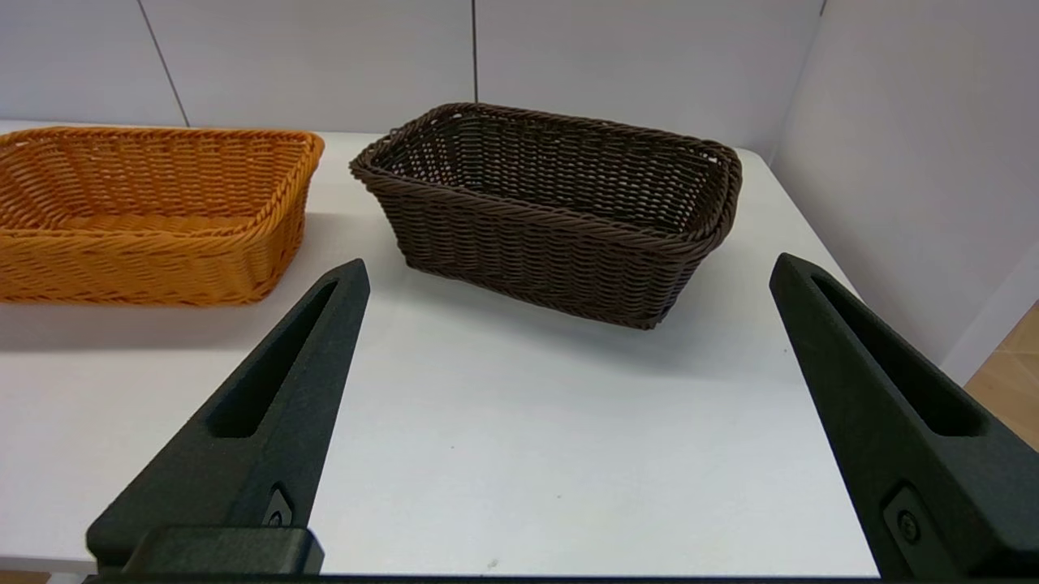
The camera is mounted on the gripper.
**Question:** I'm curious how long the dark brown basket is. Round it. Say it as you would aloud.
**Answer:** Twenty-seven centimetres

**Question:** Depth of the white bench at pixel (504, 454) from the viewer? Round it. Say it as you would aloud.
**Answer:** Thirty centimetres

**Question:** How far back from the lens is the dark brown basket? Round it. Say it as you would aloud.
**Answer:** Thirty-four centimetres

